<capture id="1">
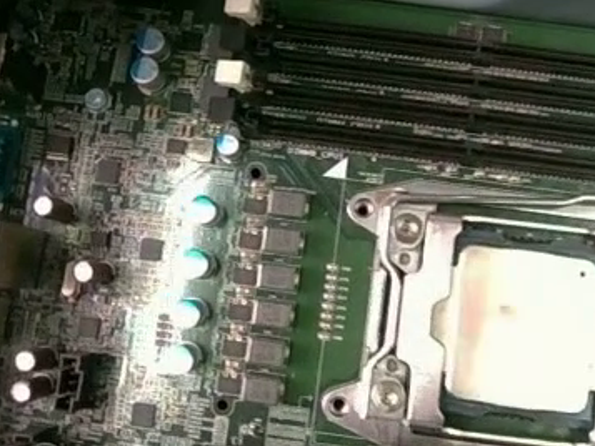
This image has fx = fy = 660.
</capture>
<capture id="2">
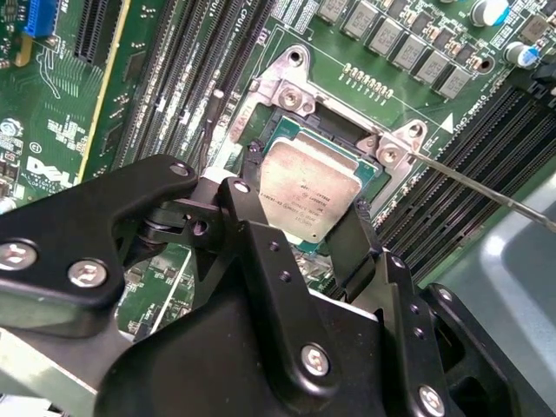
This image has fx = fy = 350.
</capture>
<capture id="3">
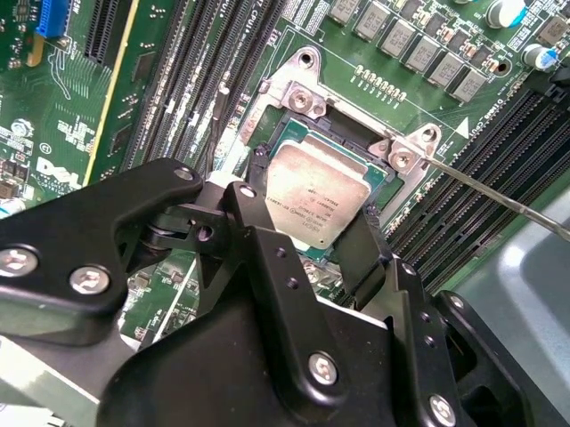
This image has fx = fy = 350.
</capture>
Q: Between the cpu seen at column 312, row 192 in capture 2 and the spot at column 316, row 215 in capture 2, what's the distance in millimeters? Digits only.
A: 12
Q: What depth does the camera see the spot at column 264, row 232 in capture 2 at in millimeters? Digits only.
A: 91
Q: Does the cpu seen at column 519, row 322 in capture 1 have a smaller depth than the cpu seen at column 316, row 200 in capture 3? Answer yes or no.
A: no
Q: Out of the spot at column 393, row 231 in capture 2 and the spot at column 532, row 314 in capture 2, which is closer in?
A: spot at column 532, row 314 in capture 2
